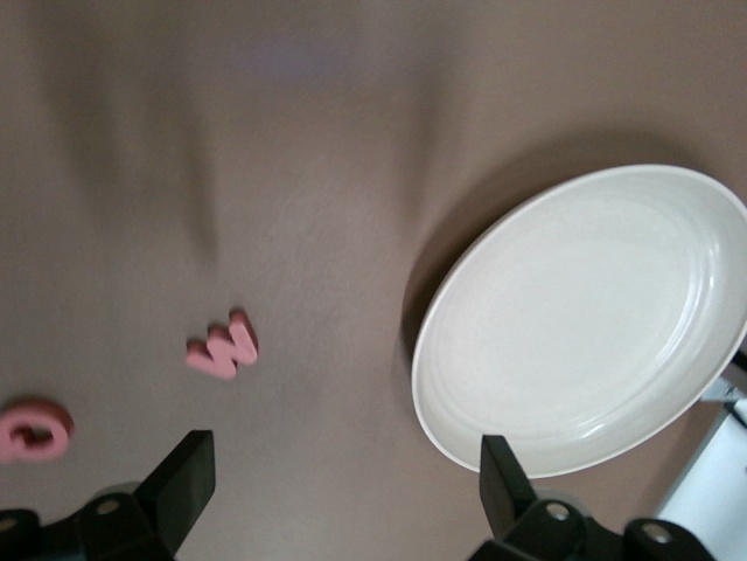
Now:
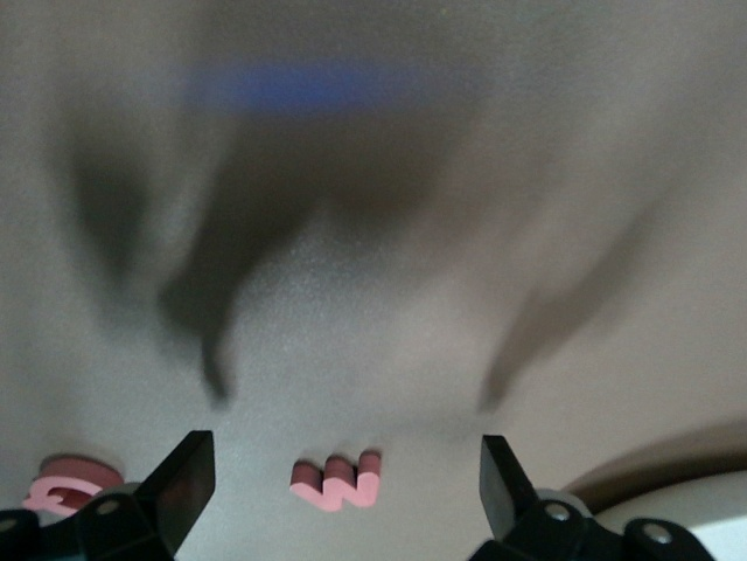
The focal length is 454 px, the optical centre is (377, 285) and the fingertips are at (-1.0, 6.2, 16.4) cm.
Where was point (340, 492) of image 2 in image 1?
[225, 351]
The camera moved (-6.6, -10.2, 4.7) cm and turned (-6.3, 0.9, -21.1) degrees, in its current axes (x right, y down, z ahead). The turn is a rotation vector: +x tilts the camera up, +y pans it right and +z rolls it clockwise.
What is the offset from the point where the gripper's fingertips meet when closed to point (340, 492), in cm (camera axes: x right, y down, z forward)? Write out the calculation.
Match in image 1: (225, 351)
Lens distortion: small
Corrected for the turn = (225, 351) rotated by (6.3, -0.9, 21.1) degrees = (213, 242)
Shift in y = 242 − 492 = -250 px
Pixels from centre = 242 − 285 = -43 px
Depth = (focal length × move down − pixels from centre × move ahead) ÷ shift = (454 × (-10.2) − (-43) × 4.7) ÷ (-250) = (-4630.8 − (-202.1)) ÷ (-250) = -4428.7 ÷ (-250) = 17.7 cm
Right of the camera = (x − centre x) × depth ÷ focal length = (340 − 377) × 17.7 ÷ 454 = -1.4 cm
Down from the camera = (y − centre y) × depth ÷ focal length = (492 − 285) × 17.7 ÷ 454 = 8.1 cm
From the fingertips = (right, down, depth) − fingertips = (-1.4, 8.1, 17.7) − (-1.0, 6.2, 16.4) = (-0.4, 1.9, 1.3) cm
Is that point where the fingertips would close? no
